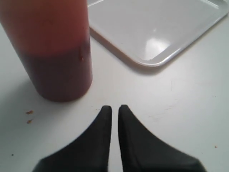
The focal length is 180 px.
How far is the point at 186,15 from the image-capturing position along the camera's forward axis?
0.321m

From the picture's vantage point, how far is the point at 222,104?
8.33 inches

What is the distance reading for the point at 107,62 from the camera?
0.789ft

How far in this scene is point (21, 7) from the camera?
102 mm

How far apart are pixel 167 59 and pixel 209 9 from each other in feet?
0.569

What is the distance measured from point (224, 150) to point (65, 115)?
16.6 cm

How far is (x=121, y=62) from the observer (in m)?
0.242

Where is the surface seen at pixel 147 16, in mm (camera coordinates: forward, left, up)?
(311, -59, 107)

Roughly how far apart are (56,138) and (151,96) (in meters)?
0.114

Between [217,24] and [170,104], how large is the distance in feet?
0.651

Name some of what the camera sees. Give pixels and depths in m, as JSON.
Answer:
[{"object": "white tray", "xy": [154, 32], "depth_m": 0.286}, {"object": "bottle", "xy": [54, 53], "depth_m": 0.135}]

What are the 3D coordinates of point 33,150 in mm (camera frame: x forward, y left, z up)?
(166, 75, -67)

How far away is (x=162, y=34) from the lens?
28.4 centimetres

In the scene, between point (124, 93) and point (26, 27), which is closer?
point (26, 27)

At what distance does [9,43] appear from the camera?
24.7cm

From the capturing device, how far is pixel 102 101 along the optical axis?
202 millimetres

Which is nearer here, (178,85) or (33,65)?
(33,65)

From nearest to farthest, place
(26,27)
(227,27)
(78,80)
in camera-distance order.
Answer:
(26,27)
(78,80)
(227,27)
